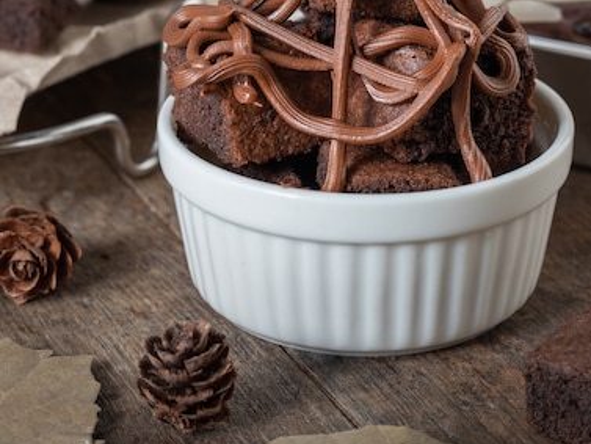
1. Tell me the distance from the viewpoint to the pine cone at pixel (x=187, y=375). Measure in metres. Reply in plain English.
From where the picture was taken, the pine cone at pixel (x=187, y=375) is about 0.466 meters away.
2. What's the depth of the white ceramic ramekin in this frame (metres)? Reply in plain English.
The white ceramic ramekin sits 0.472 meters from the camera.
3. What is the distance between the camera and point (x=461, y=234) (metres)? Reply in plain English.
Point (x=461, y=234) is at a depth of 0.473 meters.
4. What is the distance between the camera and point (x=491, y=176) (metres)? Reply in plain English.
The image puts point (x=491, y=176) at a depth of 0.477 meters.
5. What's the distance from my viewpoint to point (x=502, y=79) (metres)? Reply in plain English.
From the viewpoint of this photo, point (x=502, y=79) is 0.483 meters away.
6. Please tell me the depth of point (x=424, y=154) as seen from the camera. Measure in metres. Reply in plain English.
Point (x=424, y=154) lies at roughly 0.475 meters from the camera.
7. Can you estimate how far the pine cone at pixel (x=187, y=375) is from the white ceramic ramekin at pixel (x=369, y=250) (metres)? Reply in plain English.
The segment joining the white ceramic ramekin at pixel (x=369, y=250) and the pine cone at pixel (x=187, y=375) has a length of 0.047 meters.
